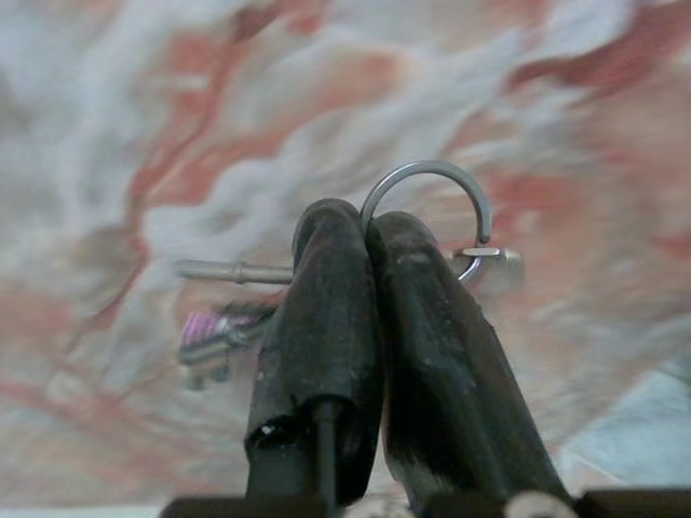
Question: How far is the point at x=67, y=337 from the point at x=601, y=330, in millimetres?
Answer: 304 millimetres

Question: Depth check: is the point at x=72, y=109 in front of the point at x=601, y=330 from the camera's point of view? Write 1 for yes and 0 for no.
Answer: 1

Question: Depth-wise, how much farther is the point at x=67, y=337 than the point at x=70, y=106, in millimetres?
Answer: 92 millimetres

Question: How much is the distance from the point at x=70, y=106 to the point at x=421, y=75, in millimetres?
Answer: 115 millimetres

